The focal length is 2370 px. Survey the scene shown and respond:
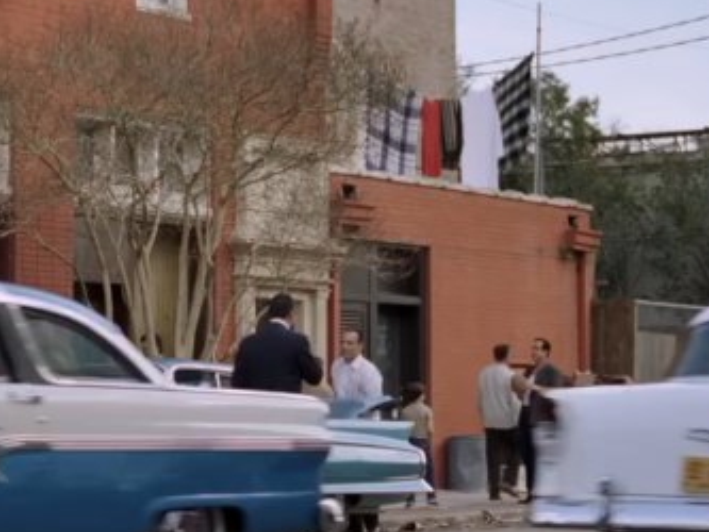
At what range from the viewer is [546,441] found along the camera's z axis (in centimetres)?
1312

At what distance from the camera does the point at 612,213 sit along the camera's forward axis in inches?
1922

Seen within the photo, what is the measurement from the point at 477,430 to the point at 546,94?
23.3 m

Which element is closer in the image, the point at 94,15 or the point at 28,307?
the point at 28,307

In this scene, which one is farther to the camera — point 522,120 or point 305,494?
point 522,120

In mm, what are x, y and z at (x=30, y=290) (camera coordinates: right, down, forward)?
(-1688, 128, 12327)

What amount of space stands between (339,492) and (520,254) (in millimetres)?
13822

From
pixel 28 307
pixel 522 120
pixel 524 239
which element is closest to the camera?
pixel 28 307

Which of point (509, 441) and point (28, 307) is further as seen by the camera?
point (509, 441)

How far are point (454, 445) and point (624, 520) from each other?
52.1 ft

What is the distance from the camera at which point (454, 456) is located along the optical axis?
28434 millimetres

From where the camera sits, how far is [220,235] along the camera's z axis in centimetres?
2334

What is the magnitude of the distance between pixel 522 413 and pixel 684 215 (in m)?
24.5

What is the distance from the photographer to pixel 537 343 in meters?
24.8

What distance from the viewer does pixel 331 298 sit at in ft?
89.5

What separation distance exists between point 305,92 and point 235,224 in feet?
8.67

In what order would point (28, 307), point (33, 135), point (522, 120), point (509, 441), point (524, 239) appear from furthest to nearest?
1. point (522, 120)
2. point (524, 239)
3. point (509, 441)
4. point (33, 135)
5. point (28, 307)

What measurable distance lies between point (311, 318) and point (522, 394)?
3.02 m

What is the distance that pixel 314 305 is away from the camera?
1061 inches

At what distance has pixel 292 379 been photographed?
57.6 ft

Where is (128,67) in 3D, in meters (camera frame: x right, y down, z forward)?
(-2.01, -1.77, 21.02)

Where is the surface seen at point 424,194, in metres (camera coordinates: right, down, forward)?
(0.87, -0.89, 29.46)

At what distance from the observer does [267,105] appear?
22.1 m
